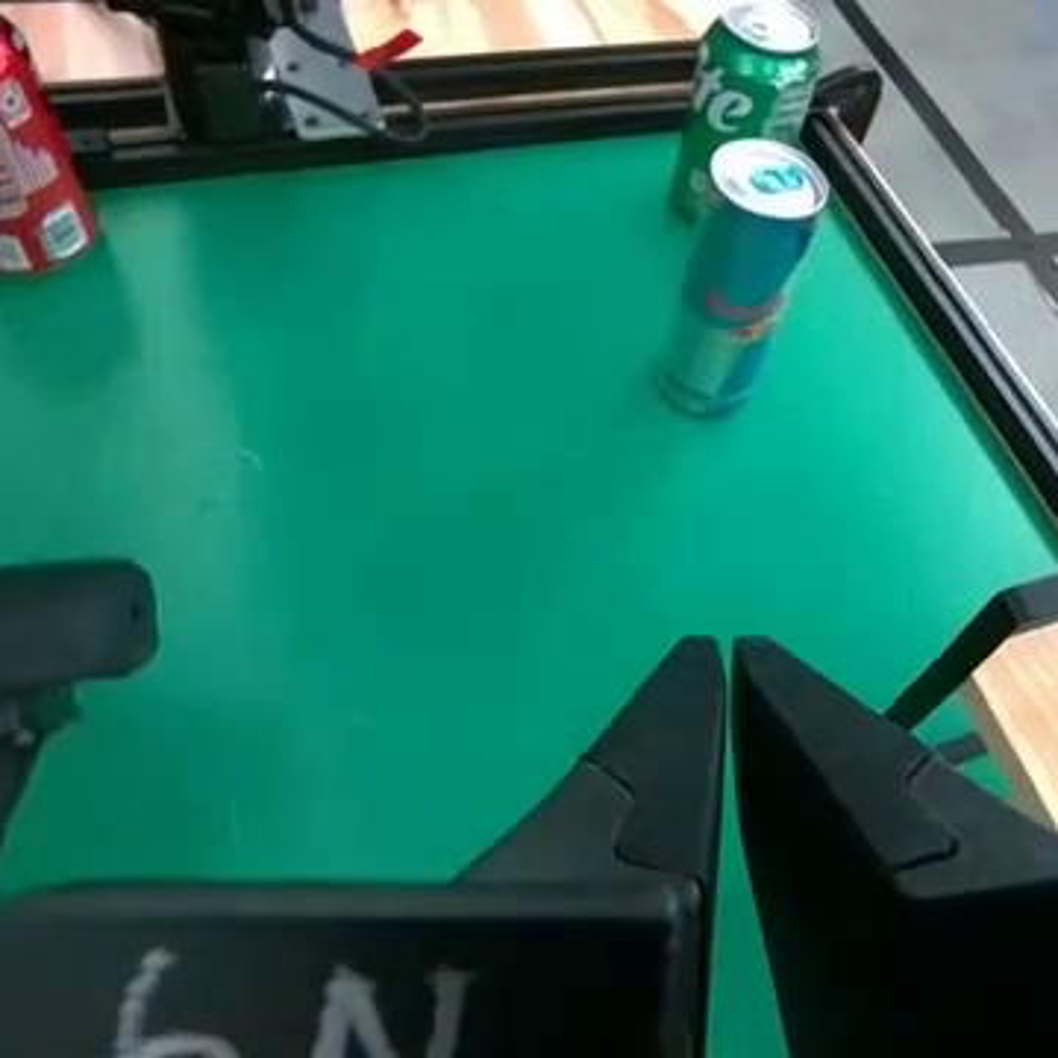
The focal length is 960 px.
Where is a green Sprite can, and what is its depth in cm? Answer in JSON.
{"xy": [759, 60], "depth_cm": 49.2}
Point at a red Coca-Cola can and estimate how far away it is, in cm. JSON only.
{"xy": [7, 195], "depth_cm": 43.9}
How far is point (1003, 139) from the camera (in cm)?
217.2
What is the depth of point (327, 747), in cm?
38.3
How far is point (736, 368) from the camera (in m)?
0.479
